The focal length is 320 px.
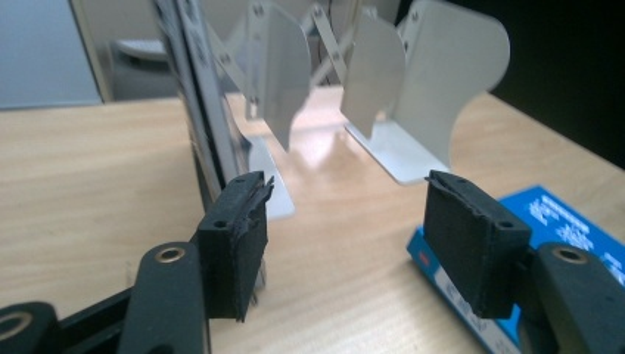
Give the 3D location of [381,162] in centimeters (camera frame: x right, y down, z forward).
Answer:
(8.4, -1.8, 39.8)

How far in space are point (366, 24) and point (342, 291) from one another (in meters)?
0.286

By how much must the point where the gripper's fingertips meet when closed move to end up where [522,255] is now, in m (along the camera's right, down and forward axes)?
(0.037, 0.010, -0.043)

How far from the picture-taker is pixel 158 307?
0.052 meters

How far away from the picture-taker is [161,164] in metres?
0.341

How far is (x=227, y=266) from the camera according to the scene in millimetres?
71

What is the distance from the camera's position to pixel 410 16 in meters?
0.397

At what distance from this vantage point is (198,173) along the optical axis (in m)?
0.331

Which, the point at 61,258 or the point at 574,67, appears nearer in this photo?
the point at 61,258

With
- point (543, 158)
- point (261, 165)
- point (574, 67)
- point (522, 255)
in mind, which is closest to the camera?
point (522, 255)

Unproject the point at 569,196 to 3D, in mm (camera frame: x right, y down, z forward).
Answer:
(330, 25, 408)

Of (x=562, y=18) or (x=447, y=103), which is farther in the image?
(x=562, y=18)

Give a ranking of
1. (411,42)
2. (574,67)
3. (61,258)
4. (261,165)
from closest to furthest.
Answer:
(61,258), (261,165), (411,42), (574,67)

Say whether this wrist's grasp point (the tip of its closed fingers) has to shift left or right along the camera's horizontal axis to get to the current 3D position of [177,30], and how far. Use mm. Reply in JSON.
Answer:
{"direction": "left", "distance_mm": 59}

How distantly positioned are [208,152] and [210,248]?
0.087m

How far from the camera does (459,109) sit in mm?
381

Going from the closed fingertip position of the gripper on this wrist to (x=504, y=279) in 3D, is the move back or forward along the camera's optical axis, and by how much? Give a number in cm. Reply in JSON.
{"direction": "back", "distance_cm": 4.1}

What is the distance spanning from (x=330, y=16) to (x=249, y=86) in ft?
4.598

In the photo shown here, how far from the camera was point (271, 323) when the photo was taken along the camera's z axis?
232 mm

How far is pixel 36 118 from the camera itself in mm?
369

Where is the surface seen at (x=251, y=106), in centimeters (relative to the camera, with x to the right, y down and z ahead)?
(-7.4, -8.4, 38.2)

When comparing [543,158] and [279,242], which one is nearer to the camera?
[279,242]

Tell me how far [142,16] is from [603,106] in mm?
1677

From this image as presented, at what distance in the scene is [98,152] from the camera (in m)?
0.341

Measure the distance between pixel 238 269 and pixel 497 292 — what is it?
60 millimetres

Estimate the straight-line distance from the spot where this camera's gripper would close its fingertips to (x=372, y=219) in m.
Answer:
0.221

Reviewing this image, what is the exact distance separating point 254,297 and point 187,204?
11.6cm
